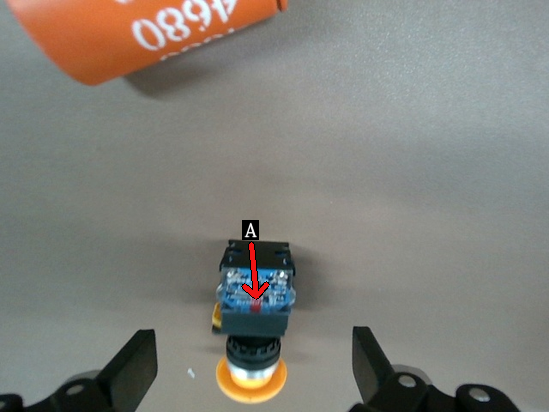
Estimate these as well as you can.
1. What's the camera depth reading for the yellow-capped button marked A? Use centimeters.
About 15.6cm.
